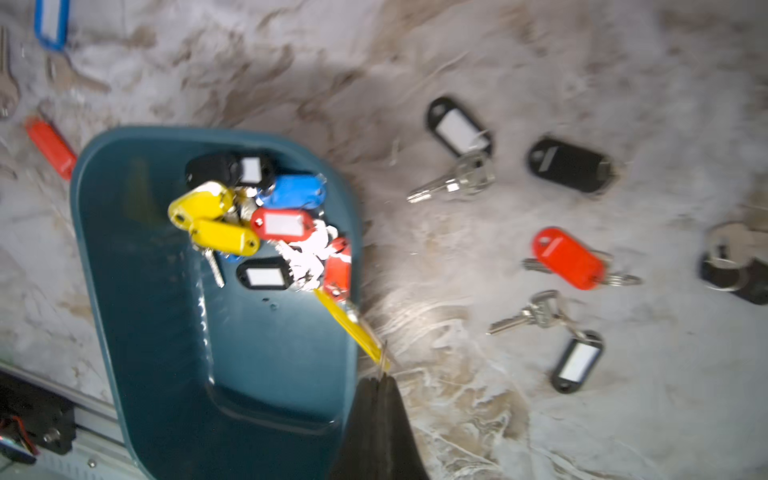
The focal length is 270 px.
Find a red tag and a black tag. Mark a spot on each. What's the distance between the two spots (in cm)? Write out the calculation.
Red tag: pixel (558, 251), depth ~ 17.5 cm
Black tag: pixel (582, 354), depth ~ 18.9 cm
Offset across the image ~ 7.3 cm
Depth offset = 18.9 - 17.5 = 1.4 cm
Total distance = sqrt(offset across the image**2 + depth offset**2) = sqrt(7.3**2 + 1.4**2) = 7.4 cm
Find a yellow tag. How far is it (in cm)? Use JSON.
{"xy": [206, 202], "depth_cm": 18.5}
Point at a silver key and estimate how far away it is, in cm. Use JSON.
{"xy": [470, 177], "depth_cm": 17.2}
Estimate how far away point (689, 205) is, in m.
0.160
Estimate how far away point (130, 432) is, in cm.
18.9
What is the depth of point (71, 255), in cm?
24.2
